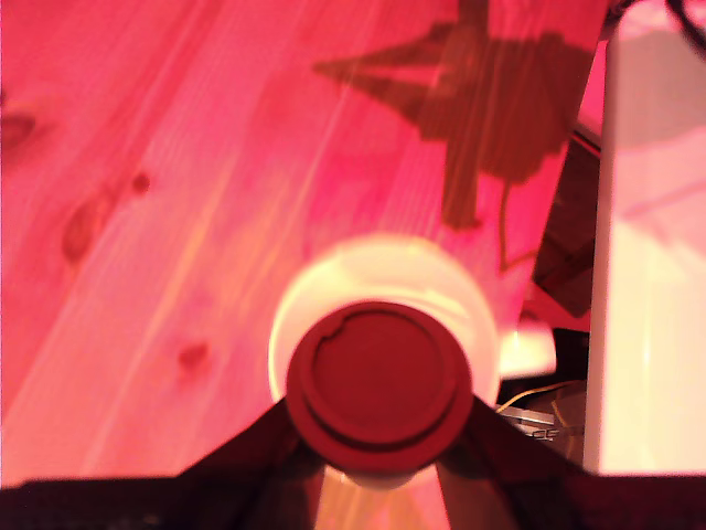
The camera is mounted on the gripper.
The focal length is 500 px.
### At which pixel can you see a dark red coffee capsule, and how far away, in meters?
(380,387), 0.083 metres

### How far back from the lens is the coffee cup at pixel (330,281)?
0.193 metres

